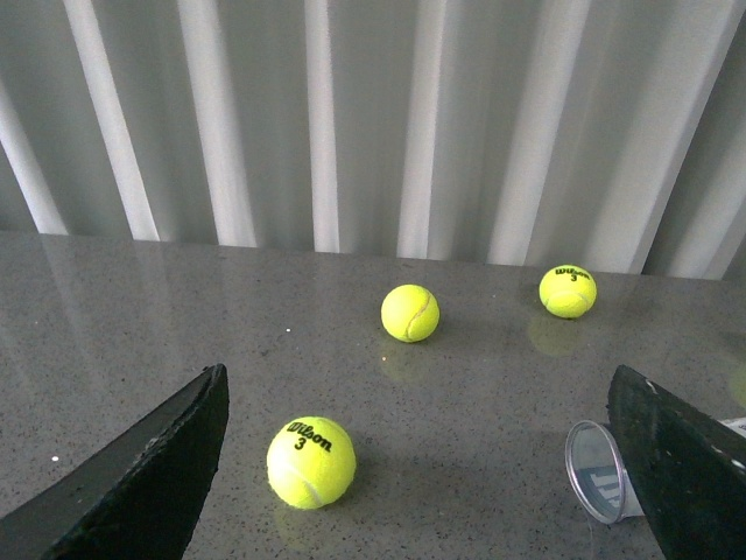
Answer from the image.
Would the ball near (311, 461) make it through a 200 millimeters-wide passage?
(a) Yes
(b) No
(a) Yes
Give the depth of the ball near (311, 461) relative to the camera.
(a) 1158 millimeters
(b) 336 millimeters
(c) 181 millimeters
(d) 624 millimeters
(b) 336 millimeters
